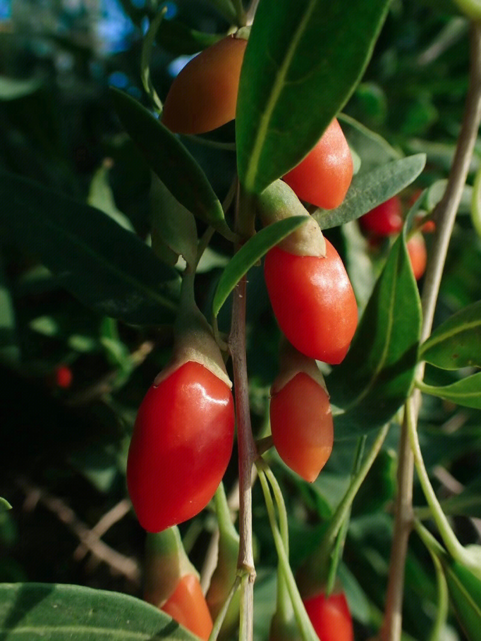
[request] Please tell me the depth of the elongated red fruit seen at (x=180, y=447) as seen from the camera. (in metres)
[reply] 0.09 metres
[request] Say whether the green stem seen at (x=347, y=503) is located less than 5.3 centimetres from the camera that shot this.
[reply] no
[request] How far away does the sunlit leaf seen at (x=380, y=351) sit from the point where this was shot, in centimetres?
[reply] 11 centimetres
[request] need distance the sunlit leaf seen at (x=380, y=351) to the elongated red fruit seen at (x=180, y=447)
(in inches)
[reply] 1 inch
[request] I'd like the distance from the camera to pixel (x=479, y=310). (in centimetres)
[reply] 11 centimetres
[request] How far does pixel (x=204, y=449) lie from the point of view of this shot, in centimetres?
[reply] 9 centimetres
